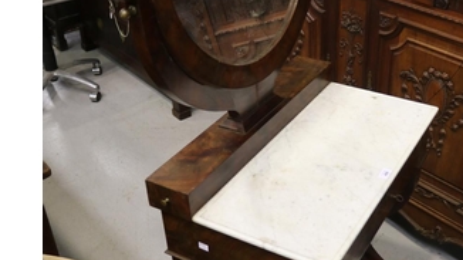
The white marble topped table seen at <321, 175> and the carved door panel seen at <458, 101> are 77 centimetres apart.
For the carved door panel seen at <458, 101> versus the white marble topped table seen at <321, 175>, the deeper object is the carved door panel.
